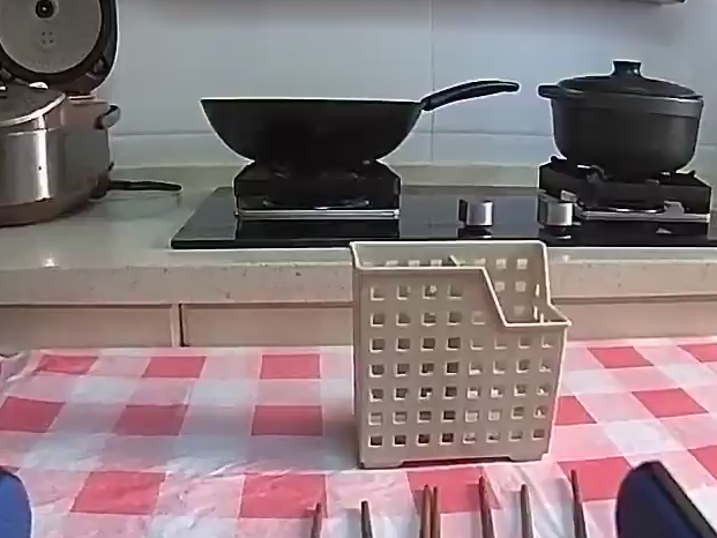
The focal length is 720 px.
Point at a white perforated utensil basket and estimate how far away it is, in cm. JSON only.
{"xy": [455, 355], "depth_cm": 46.9}
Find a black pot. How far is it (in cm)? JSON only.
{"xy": [622, 116], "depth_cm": 88.6}
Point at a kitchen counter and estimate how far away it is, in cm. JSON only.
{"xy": [51, 254], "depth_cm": 74.2}
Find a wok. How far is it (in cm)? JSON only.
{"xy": [316, 127], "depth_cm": 86.9}
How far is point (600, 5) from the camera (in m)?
1.21
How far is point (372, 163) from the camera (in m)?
0.97
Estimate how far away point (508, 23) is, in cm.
121.1
